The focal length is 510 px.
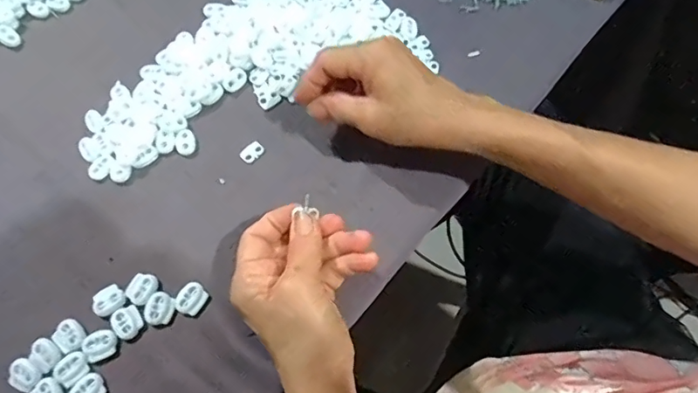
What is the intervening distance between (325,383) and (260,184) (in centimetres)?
16.8

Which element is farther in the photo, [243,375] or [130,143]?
[130,143]

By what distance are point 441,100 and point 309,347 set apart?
0.173 m

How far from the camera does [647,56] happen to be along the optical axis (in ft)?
2.349

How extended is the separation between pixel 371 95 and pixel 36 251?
0.273 m

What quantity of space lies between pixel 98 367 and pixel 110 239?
0.300 ft

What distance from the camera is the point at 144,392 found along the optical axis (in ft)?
1.114

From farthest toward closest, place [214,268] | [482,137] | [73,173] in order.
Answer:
[73,173] → [214,268] → [482,137]

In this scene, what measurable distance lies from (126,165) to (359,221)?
0.188m

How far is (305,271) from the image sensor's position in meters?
0.304

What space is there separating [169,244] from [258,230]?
0.287 ft

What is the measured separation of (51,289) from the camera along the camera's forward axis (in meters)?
0.369

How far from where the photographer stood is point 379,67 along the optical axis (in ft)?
1.092

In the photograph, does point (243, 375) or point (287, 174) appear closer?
point (243, 375)

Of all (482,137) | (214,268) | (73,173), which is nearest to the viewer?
(482,137)

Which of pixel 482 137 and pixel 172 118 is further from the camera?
pixel 172 118

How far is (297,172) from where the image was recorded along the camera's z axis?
39.9 centimetres

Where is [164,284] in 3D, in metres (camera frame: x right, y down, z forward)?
(-0.131, 0.062, 0.365)

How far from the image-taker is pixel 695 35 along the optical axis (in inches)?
25.50

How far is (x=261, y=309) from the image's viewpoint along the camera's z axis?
299 millimetres

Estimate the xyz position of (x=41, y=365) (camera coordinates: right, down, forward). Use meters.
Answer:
(-0.204, 0.112, 0.342)

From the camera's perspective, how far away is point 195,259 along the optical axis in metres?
0.373

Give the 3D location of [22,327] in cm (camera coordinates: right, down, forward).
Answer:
(-22.7, 9.1, 35.8)
